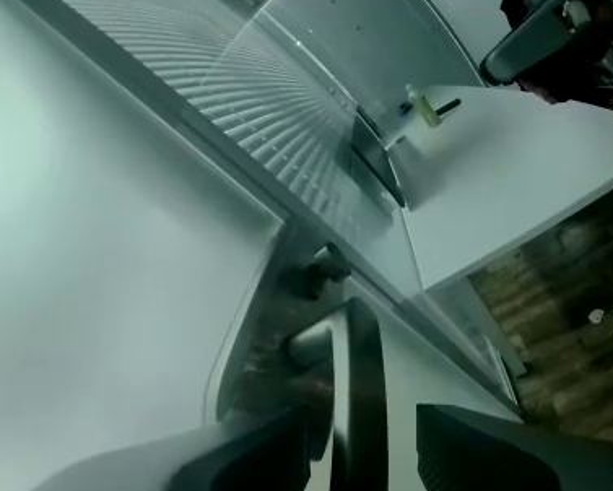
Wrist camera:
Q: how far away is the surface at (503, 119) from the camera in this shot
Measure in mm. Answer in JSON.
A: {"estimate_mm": 579}
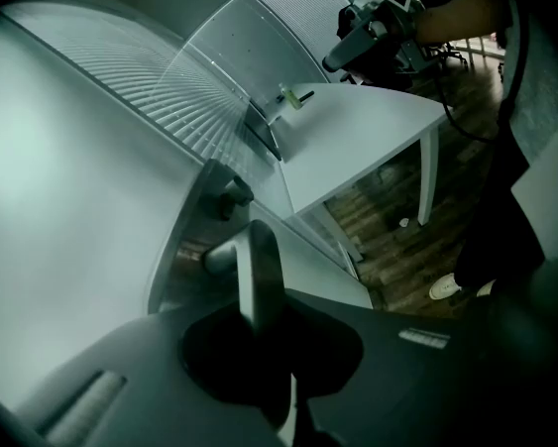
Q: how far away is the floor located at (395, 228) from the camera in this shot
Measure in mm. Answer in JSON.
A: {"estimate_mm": 866}
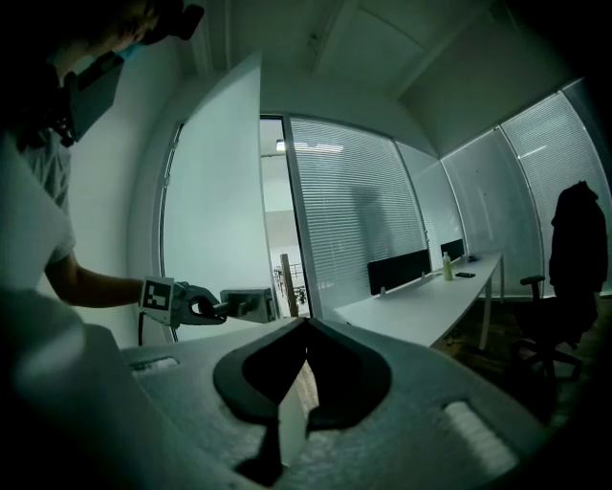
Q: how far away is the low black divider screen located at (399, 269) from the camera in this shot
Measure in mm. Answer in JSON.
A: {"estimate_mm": 1015}
